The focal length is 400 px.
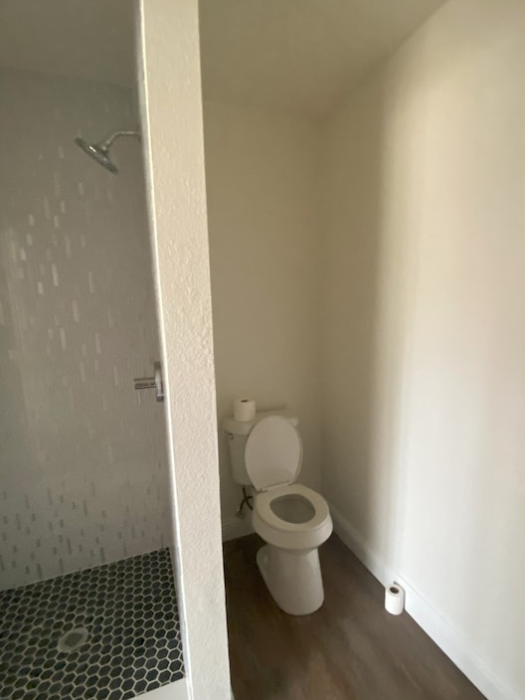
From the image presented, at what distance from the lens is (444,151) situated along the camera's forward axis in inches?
55.7

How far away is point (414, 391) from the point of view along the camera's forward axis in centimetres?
164

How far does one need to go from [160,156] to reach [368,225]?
1.15m

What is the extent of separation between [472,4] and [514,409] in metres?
1.25

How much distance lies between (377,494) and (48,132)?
86.8 inches

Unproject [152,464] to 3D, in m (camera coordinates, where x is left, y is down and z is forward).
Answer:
(0.57, 0.60, 2.09)

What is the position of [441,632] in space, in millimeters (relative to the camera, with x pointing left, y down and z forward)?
(-716, 1129, 1526)

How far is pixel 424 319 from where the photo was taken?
1.57 m

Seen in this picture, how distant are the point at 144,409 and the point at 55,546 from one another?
0.79 metres

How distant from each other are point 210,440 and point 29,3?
1481mm

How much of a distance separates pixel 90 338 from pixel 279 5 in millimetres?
1476

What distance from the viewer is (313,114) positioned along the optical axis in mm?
2144

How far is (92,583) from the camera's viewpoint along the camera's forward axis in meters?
1.95

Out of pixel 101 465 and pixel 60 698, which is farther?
pixel 101 465

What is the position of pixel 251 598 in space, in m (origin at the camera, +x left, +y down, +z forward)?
(0.05, 1.18, 1.86)

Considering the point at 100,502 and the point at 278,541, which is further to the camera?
the point at 100,502

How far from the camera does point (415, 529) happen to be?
168 centimetres

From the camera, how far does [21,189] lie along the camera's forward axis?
5.89ft

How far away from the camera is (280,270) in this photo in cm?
224

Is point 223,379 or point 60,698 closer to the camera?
point 60,698

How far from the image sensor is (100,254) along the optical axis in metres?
1.92

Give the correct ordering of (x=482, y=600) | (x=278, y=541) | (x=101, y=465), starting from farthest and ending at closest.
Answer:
(x=101, y=465) → (x=278, y=541) → (x=482, y=600)

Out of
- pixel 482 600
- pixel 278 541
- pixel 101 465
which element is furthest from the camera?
pixel 101 465
